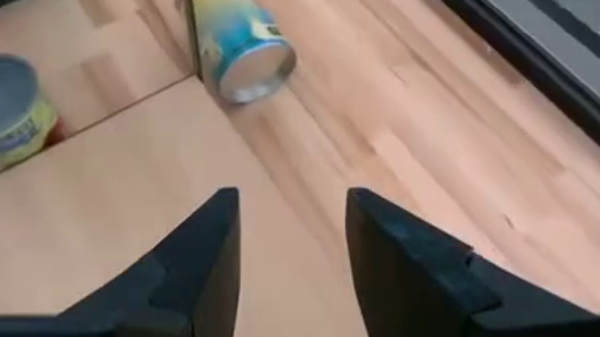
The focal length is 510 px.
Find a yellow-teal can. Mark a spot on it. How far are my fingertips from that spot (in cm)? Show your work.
Where the fingertips would meet: pixel (302, 206), depth ≈ 10.9 cm
Yellow-teal can: pixel (241, 30), depth ≈ 38.3 cm
Forward = object depth - fingertip depth = 38.3 - 10.9 = 27.4 cm
Right of the fingertips ≈ -1.9 cm
Down from the fingertips ≈ -8.5 cm
Straight-line distance = √(forward² + right² + down²) = √(27.4² + (-1.9)² + (-8.5)²) = 28.8 cm
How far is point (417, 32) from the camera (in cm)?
47.1
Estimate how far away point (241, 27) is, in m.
0.384
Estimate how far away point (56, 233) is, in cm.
33.4
